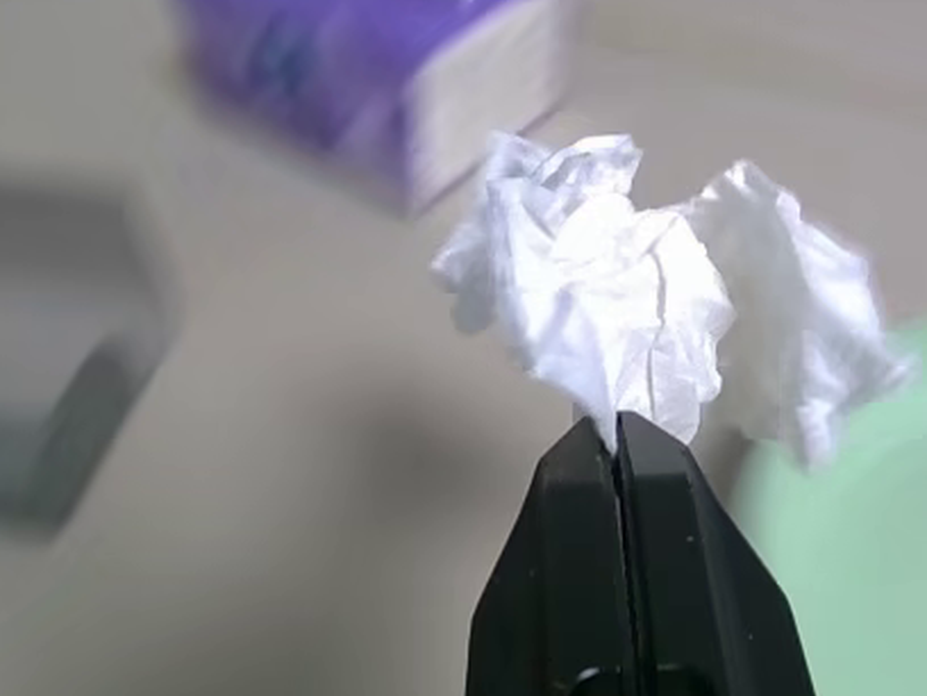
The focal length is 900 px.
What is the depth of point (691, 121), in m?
0.381
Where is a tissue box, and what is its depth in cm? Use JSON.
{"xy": [385, 71], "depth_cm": 30.5}
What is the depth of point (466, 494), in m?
0.245
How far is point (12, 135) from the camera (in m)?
0.347
